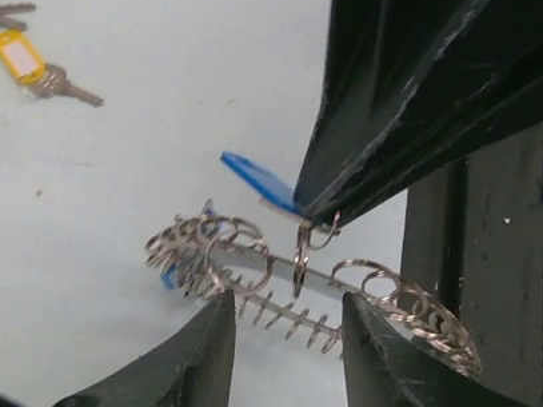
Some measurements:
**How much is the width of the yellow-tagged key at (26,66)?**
2.2 cm

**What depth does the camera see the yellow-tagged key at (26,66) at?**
36.3 cm

